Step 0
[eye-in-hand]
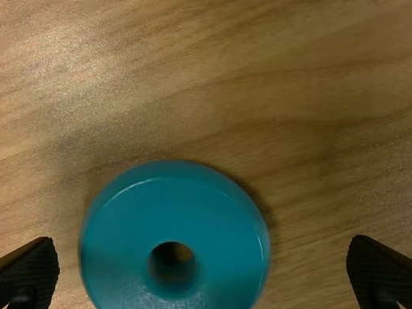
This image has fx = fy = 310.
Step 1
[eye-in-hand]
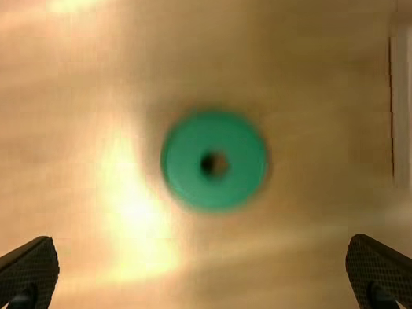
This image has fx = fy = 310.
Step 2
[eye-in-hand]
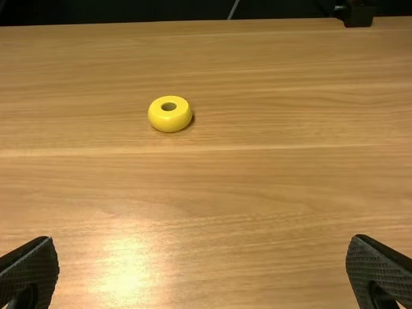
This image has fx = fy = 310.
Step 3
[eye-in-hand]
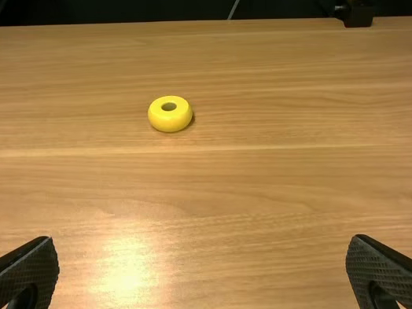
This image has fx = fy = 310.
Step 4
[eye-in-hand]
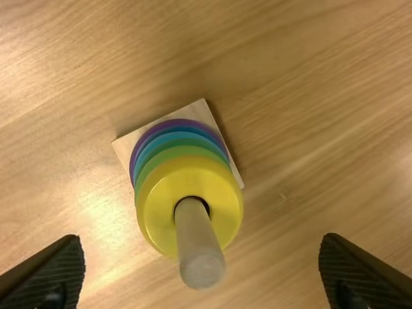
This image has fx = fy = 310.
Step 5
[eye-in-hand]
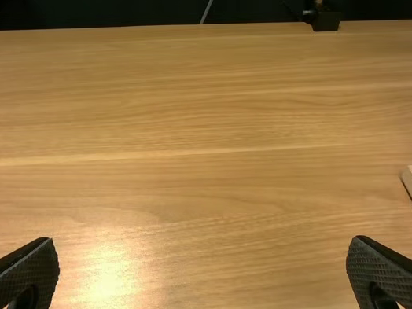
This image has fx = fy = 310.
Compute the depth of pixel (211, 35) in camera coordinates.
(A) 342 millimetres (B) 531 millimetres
(B) 531 millimetres

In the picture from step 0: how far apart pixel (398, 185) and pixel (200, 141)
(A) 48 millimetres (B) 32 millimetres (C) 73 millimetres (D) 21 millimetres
(C) 73 millimetres

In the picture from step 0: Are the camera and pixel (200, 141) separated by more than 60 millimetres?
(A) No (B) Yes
(B) Yes

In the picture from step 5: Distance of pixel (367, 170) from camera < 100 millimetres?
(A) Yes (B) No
(B) No

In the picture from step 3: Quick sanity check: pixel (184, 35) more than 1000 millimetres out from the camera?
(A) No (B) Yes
(A) No

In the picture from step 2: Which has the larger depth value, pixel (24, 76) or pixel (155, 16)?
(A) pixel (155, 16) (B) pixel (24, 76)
(A) pixel (155, 16)

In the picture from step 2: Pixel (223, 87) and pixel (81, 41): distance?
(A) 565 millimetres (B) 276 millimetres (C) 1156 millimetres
(B) 276 millimetres

